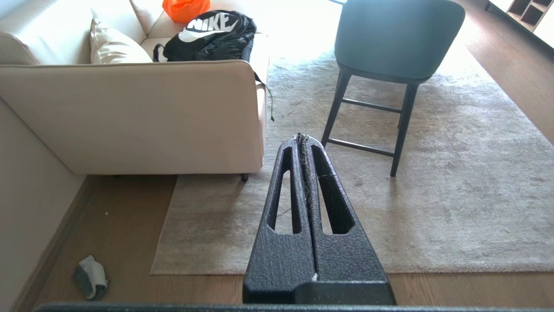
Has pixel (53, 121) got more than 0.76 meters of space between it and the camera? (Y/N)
Y.
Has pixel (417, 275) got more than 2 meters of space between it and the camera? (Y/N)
N.
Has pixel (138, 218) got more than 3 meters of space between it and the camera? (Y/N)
N.
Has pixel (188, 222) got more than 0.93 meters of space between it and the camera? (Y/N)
Y.
